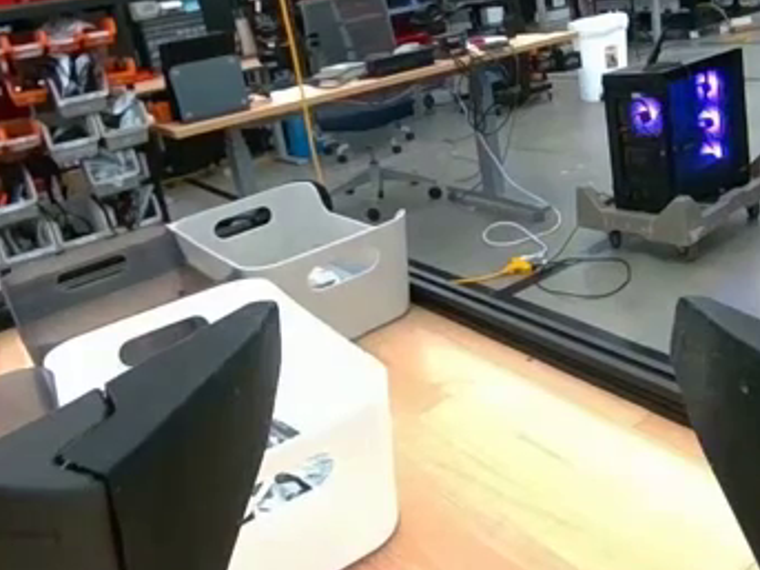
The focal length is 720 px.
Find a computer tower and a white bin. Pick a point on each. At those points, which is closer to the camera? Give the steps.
Computer tower: at (679, 145), depth ≈ 249.6 cm
White bin: at (335, 258), depth ≈ 52.6 cm
Comparison: 52.6 < 249.6
Closer to the camera: white bin
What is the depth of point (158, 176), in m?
2.263
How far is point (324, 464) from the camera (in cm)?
31.9
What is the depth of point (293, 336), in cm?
38.6
